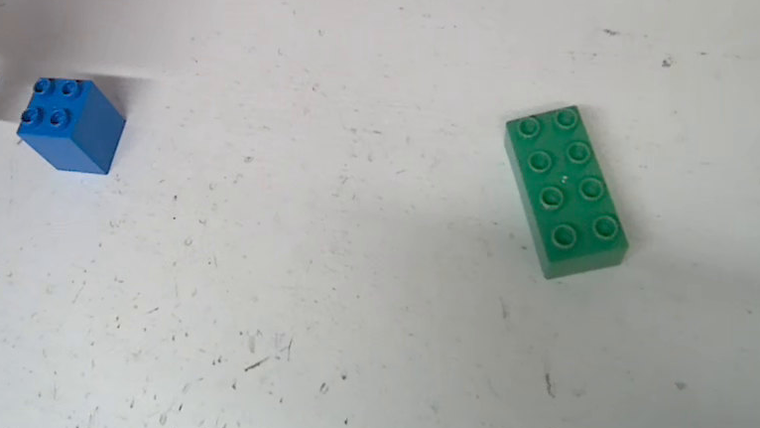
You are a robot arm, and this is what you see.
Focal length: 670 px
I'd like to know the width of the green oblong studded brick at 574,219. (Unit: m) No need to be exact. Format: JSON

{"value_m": 0.03}

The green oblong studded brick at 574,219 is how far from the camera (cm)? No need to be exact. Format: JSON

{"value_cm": 27}

